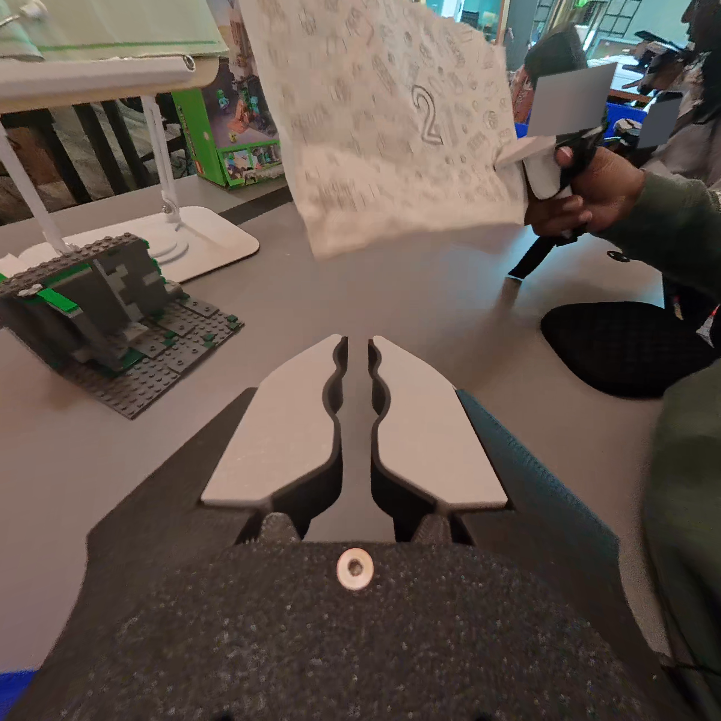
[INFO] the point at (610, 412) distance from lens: 11in.
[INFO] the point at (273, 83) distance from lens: 6in.
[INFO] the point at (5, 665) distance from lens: 6in.
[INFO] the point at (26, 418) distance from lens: 9in.
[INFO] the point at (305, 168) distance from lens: 7in.
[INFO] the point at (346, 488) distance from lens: 9in.
